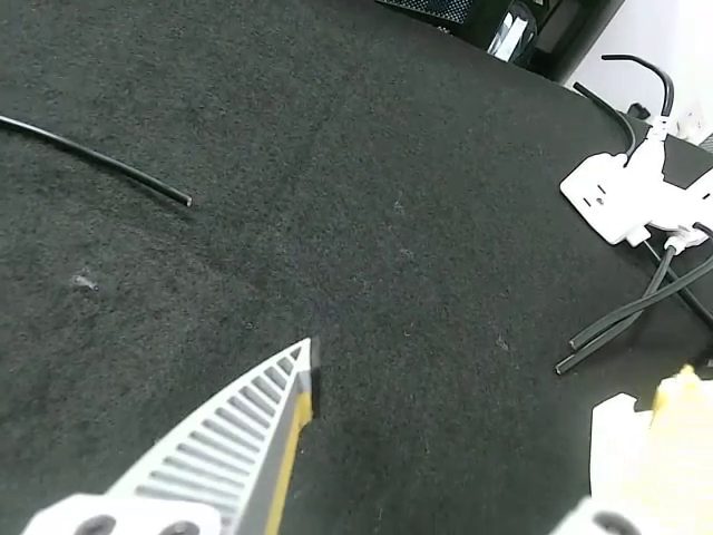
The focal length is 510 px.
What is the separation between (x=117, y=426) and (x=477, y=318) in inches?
6.19

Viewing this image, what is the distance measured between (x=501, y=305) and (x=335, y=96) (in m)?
0.158

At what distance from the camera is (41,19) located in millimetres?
276

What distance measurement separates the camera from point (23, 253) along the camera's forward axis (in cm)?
19.6

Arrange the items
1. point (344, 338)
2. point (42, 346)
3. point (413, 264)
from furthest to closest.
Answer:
point (413, 264)
point (344, 338)
point (42, 346)

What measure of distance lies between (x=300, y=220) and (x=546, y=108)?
0.223 meters

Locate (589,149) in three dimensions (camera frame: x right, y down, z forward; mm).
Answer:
(168, -77, 349)

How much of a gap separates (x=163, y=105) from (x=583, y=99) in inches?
11.94

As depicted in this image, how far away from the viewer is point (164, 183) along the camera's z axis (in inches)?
9.13

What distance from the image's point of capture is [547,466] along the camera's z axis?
20.7 cm

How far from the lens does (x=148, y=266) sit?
207 mm

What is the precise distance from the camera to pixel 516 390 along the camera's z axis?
0.222 meters

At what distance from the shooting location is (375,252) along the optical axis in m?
0.245

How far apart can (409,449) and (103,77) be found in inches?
9.25

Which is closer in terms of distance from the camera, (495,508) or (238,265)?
(495,508)

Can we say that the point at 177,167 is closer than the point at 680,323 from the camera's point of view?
Yes

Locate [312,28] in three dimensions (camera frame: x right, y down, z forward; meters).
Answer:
(-0.022, -0.157, 0.341)

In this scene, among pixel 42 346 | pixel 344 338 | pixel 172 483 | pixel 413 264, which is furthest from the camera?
pixel 413 264

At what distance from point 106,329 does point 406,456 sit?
122mm

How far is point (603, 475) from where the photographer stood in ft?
0.669

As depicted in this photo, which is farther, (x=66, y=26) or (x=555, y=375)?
(x=66, y=26)

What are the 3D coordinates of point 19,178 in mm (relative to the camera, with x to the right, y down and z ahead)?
(-138, -35, 215)

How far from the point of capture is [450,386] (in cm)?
21.4
